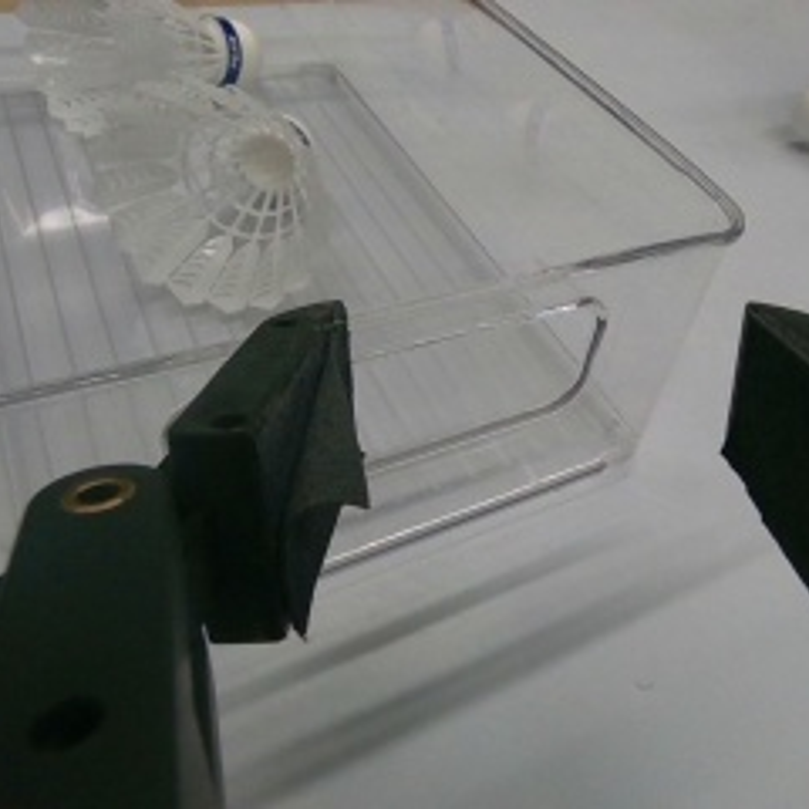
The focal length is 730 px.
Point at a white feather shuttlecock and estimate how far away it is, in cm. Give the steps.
Position in the image: (207, 193)
Opposite edges: (96, 197), (325, 197)
Apparent span = 325 - 96 = 229 px
Actual span ≈ 7.6 cm
Distance from the camera = focal length × actual span / apparent span = 730 × 7.6 / 229 = 24.2 cm
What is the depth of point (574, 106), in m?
0.196
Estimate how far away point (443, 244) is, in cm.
26.2
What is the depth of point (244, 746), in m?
0.139
